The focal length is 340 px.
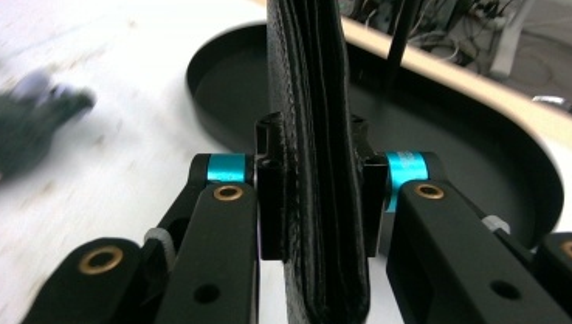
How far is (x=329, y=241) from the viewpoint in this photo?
0.078 metres

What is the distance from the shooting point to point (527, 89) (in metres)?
1.311

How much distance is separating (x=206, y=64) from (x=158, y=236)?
10.39 inches

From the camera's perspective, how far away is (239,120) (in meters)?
0.285

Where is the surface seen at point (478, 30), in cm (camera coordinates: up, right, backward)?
(61.0, 88.9, -155.6)

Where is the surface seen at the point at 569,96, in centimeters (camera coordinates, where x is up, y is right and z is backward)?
(25.0, 108.5, -129.3)

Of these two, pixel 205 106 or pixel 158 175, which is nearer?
pixel 158 175

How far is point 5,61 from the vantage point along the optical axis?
0.326 meters

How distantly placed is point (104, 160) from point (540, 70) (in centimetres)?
168.3

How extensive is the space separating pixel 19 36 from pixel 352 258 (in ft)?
1.439

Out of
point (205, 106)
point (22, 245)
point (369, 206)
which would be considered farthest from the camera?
point (205, 106)

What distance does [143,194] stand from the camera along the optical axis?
0.778 ft

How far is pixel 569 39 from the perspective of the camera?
154.1cm

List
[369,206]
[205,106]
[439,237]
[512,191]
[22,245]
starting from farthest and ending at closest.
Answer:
[205,106] → [512,191] → [22,245] → [369,206] → [439,237]

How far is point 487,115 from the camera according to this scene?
0.872 ft

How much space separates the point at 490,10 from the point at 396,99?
1.671 m

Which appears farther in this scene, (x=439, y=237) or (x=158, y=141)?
(x=158, y=141)

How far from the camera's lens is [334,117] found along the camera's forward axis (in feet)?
0.259

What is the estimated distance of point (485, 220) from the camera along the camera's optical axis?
7.5 cm

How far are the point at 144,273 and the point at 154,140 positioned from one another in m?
0.226

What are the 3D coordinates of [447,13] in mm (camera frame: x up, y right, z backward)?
(625, 676, -1409)

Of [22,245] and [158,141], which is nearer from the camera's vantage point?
[22,245]

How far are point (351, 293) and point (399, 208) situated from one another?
0.074 ft
